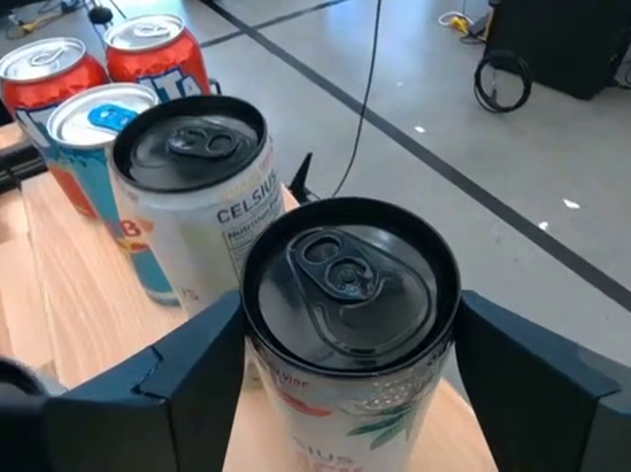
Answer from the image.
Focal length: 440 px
If this picture were rotated 180 degrees, would the pale can located at <189, 179> end up to the right or left of the white can located at <351, 276>?
(1) left
(2) right
-> 2
Which thirds line would the pale can located at <189, 179> have to cross the centre of the frame to reach: left or right?
(1) left
(2) right
-> 2
